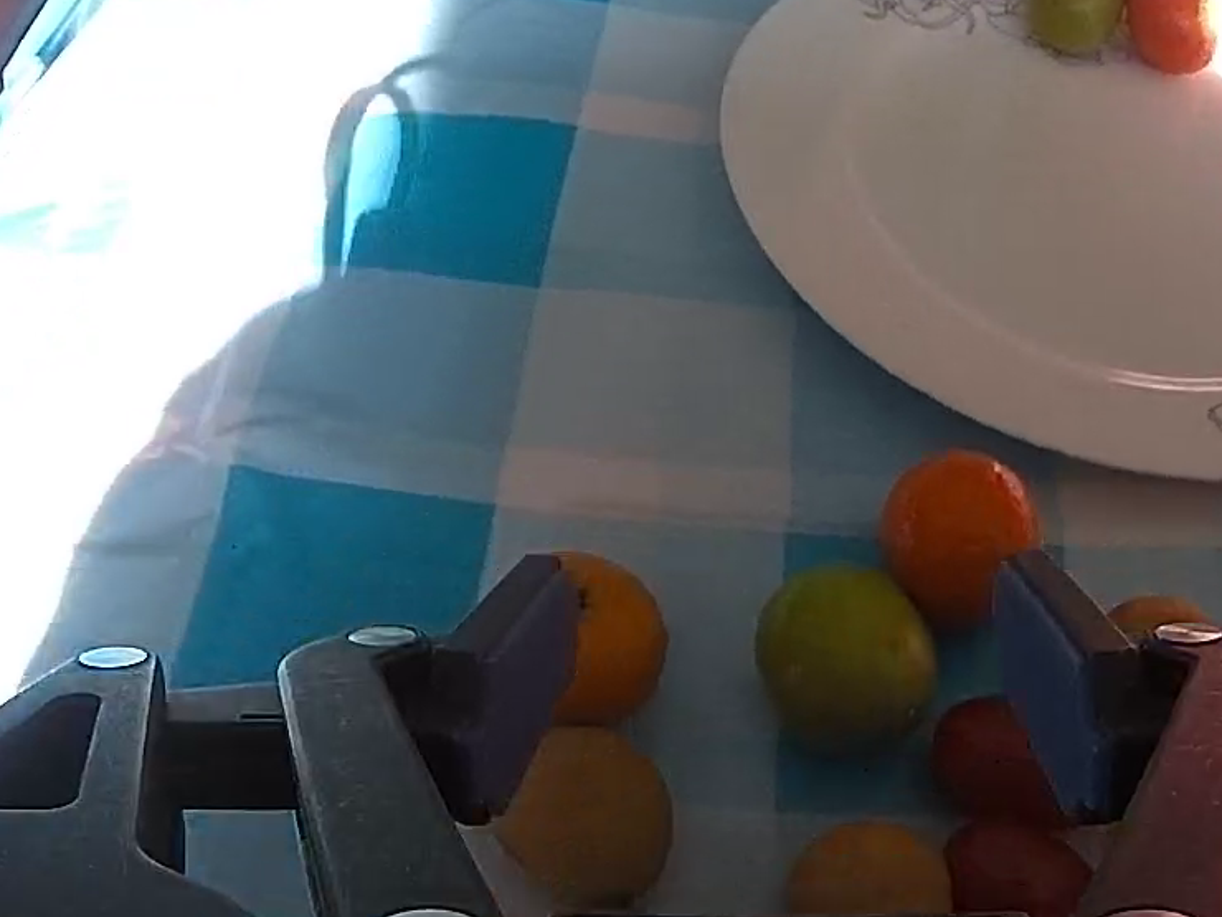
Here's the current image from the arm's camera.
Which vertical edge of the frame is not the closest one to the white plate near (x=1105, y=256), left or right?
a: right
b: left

b

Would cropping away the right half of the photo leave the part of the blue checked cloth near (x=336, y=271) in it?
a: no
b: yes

b

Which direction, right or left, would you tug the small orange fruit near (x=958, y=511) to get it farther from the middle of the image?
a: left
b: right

b

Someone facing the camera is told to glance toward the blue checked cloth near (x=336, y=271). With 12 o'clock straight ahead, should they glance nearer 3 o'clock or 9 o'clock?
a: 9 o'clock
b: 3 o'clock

b

